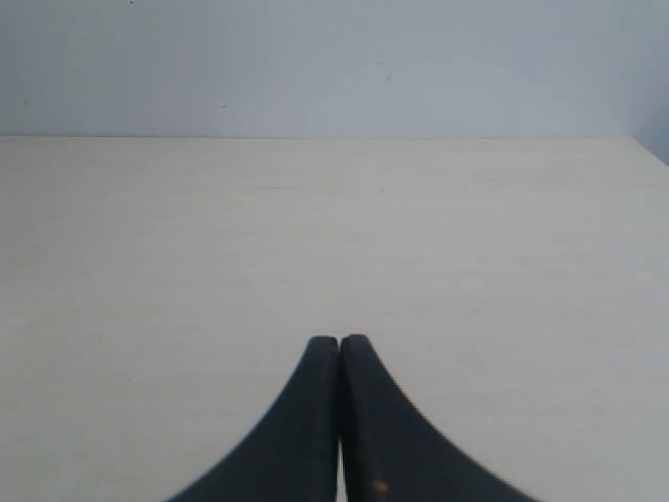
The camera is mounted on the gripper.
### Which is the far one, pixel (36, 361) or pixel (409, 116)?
pixel (409, 116)

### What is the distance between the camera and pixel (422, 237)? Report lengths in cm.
49.5 cm

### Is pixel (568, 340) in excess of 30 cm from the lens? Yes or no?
yes

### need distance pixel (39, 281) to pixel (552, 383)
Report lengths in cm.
40.2 cm

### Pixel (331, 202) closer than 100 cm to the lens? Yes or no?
yes

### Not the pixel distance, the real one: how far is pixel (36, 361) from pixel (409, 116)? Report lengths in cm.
51.8 cm

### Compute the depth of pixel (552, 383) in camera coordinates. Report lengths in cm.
35.0 cm

